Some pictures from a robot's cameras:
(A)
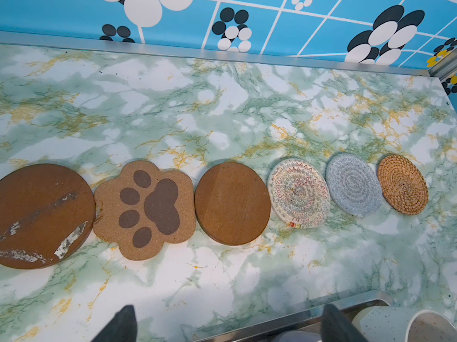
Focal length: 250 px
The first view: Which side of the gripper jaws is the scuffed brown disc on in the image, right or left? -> left
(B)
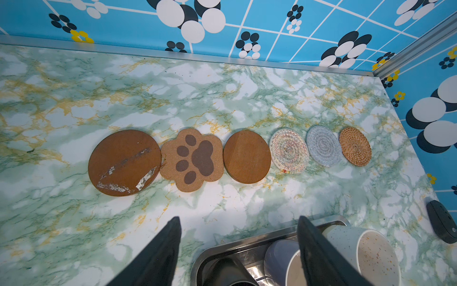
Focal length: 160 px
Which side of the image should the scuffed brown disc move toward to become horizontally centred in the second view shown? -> right
